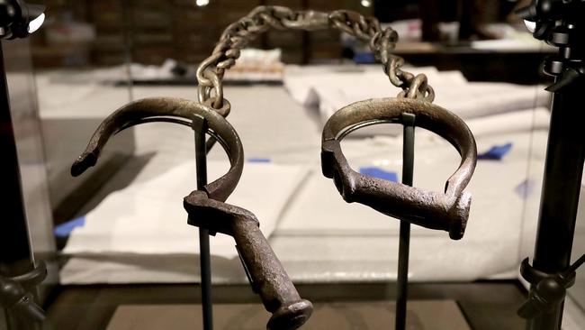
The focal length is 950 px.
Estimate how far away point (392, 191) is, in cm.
53.0
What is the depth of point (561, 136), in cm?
63.4
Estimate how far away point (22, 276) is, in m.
0.68
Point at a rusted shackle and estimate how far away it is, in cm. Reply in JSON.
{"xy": [397, 192], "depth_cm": 53.0}
